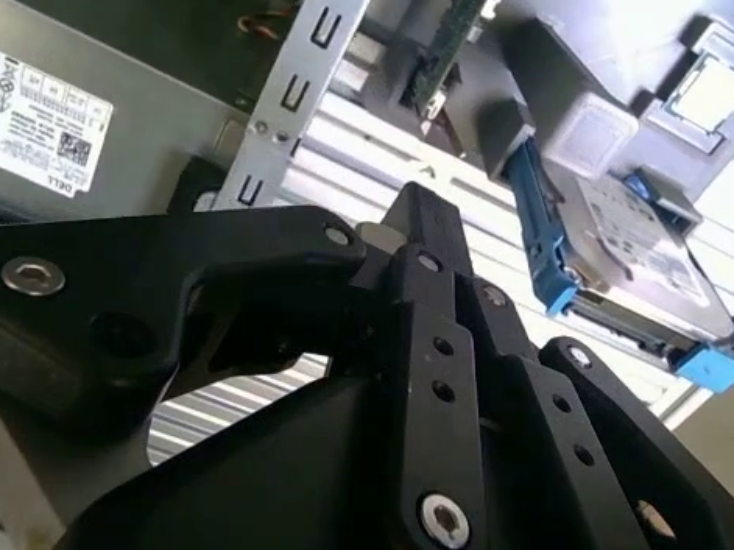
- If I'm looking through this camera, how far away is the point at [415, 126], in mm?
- about 364 mm
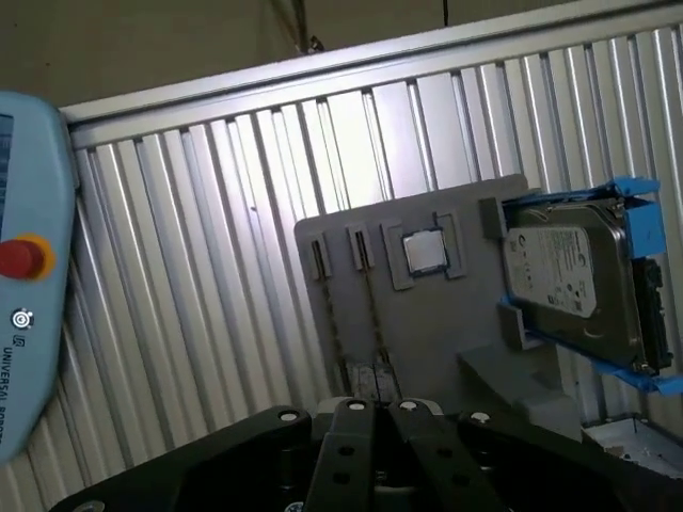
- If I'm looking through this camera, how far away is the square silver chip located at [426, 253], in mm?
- about 353 mm
